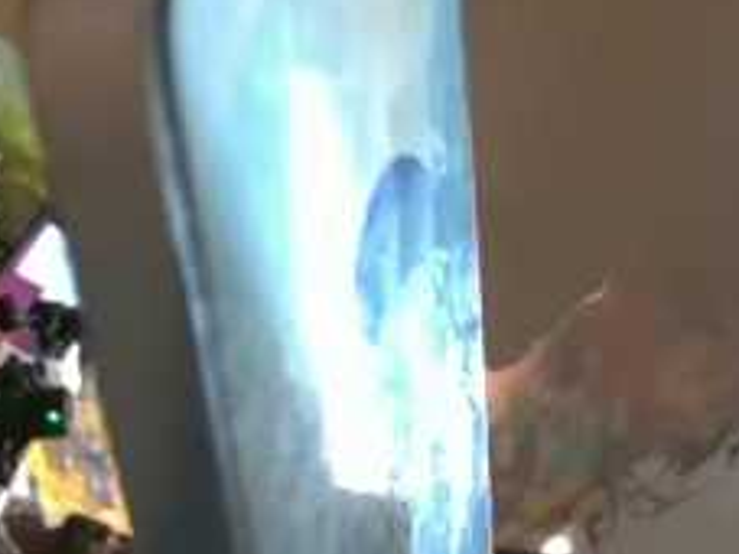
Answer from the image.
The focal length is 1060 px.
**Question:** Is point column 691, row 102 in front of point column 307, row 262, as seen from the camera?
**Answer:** no

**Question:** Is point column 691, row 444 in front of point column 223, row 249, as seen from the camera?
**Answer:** no

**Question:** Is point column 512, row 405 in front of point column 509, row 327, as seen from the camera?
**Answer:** no

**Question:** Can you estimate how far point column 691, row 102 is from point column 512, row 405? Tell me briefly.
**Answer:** Best guess: 82.8 inches.

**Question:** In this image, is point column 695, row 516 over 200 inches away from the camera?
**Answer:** no

